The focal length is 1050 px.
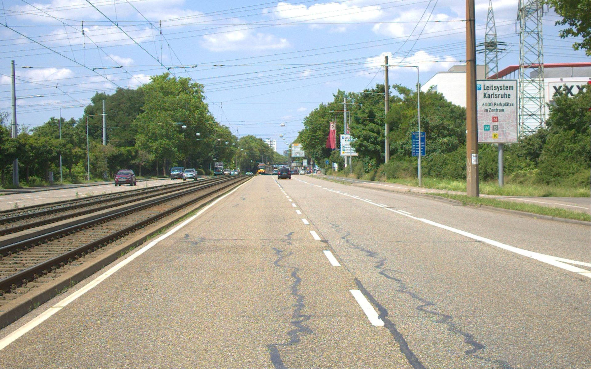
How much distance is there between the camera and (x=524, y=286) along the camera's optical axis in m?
13.3

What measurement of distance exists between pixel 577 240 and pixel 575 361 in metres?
13.6

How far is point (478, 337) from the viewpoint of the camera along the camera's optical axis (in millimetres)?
9483

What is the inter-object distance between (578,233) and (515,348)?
1544cm

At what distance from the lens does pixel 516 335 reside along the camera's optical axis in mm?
9519

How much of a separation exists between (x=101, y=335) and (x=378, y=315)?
289 cm

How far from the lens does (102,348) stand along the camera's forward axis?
878cm

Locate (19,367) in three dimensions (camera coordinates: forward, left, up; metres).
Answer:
(7.94, 2.06, -1.40)

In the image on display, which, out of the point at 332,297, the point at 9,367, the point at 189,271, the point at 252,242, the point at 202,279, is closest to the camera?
the point at 9,367

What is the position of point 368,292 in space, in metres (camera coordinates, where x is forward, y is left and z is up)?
(12.73, -0.91, -1.35)

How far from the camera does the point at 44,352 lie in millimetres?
8536

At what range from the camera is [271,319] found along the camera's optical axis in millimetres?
10535

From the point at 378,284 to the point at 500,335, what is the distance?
4114 mm

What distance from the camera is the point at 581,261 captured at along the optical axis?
1664 centimetres

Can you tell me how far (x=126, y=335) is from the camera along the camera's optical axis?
31.4ft

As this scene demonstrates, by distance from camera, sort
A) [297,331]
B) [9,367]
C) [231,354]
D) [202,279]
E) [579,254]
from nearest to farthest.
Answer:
[9,367] < [231,354] < [297,331] < [202,279] < [579,254]

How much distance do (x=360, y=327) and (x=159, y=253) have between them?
859 cm

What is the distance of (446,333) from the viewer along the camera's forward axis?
383 inches

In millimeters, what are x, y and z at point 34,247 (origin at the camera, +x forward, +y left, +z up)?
(21356, 5239, -1353)

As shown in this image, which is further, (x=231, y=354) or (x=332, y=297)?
(x=332, y=297)

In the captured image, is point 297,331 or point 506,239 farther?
point 506,239

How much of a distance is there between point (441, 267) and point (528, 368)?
26.0 feet

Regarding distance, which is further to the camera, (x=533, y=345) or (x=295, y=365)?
(x=533, y=345)
